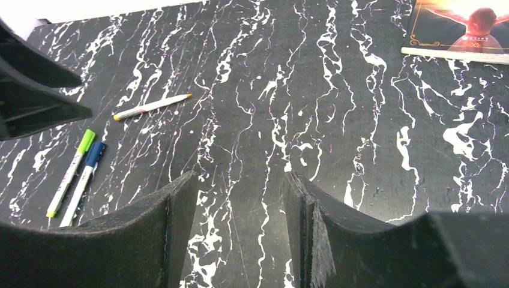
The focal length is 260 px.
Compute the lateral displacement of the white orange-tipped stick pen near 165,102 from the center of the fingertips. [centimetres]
From here, 12.7 centimetres to the left.
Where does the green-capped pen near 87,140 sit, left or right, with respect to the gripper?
Hmm, left.
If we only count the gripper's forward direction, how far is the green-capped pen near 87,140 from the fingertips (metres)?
0.194 metres in the pointing direction.
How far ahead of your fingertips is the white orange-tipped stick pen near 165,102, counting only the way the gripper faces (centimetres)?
It's 23.3 centimetres.
